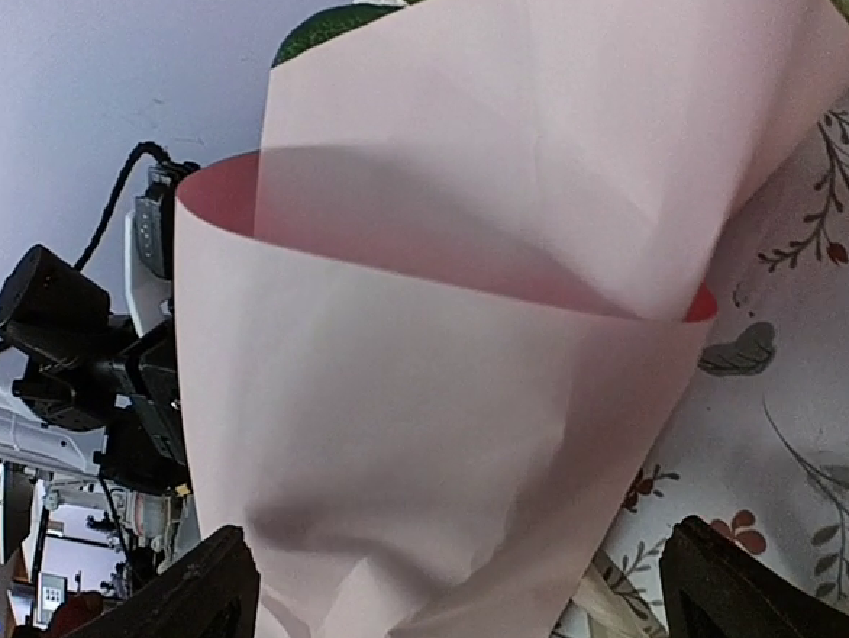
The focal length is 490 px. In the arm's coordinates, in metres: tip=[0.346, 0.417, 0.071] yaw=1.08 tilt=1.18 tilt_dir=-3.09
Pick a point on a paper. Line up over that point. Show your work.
Paper: at (439, 355)
Spot straight below the gripper: (459, 556)
Offset right in the image ≈ 0.026 m, ignoring height (the point only appears left of the landing spot because of the viewpoint)
Offset up in the image ≈ 0.032 m
Image right, in the arm's axes = (cos(yaw), sin(yaw)) = (cos(1.08), sin(1.08)) = (0.471, 0.882)
Image up, in the arm's axes = (-sin(yaw), cos(yaw)) = (-0.882, 0.471)
Move = offset right × image right + offset up × image up = 0.026 × (0.471, 0.882) + 0.032 × (-0.882, 0.471) = (-0.016, 0.038) m
Target = tip + move = (0.346, 0.417) + (-0.016, 0.038) = (0.330, 0.455) m
Length of the move = √((-0.016)² + 0.038²) = 0.041 m
Lined up before the move (within 0.02 m)? 0.041 ≥ 0.02, so no
